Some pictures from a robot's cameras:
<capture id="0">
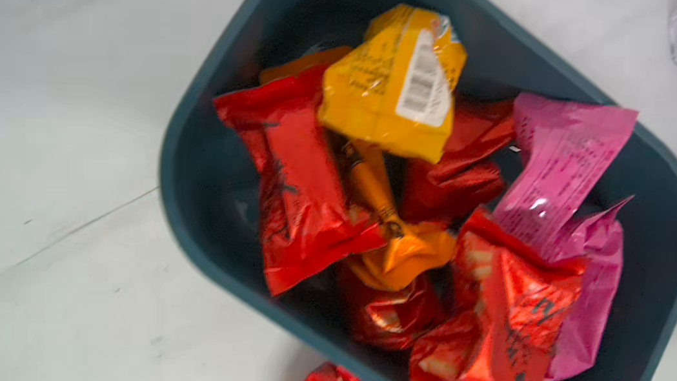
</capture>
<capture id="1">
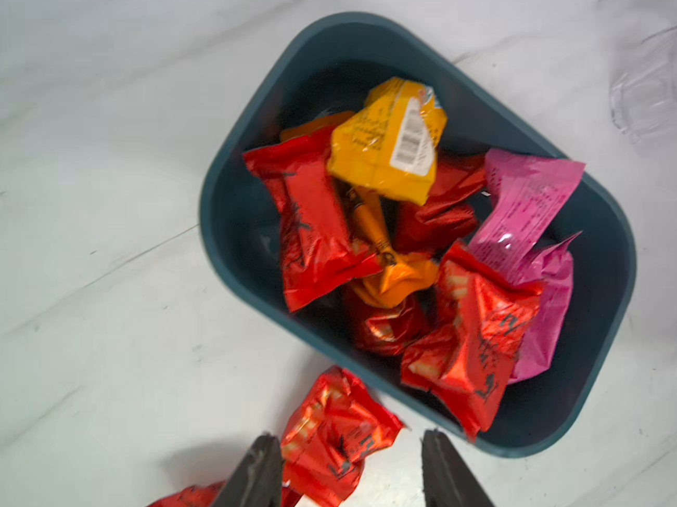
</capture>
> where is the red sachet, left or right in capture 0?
right
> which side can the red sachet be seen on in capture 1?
right
